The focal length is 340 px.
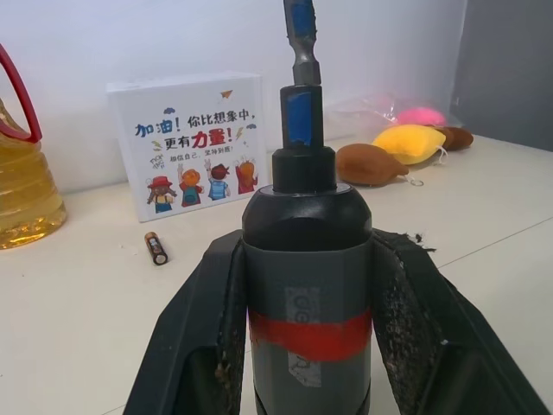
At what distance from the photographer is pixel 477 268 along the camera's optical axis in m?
0.29

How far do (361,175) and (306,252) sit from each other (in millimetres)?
394

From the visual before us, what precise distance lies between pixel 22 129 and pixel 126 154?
13.7 cm

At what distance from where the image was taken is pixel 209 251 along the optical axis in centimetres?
8.3

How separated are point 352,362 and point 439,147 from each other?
49.3 centimetres

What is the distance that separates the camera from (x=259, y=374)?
0.311 ft

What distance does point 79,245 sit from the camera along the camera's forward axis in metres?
0.36

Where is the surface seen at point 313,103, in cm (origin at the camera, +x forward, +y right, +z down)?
(8.2, 0.9, -2.6)

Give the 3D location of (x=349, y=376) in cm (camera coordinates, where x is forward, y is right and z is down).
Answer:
(8.7, 1.9, 4.3)

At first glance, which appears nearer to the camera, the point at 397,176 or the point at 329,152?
the point at 329,152

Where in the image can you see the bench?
[78, 311]

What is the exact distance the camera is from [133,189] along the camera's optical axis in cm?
38.2

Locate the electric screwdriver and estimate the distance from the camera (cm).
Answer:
[308,268], 7.9 cm

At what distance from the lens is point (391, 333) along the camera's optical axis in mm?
77

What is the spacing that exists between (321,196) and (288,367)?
44mm

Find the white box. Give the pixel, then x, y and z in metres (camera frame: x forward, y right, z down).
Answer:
(193, 143), at (0.390, -0.096, -0.076)

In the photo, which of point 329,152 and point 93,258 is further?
point 93,258

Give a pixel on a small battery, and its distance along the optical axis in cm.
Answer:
[156,248], 32.7 cm

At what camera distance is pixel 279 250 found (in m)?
0.08

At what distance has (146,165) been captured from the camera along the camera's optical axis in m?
0.38

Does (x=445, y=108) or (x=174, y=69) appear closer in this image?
(x=174, y=69)
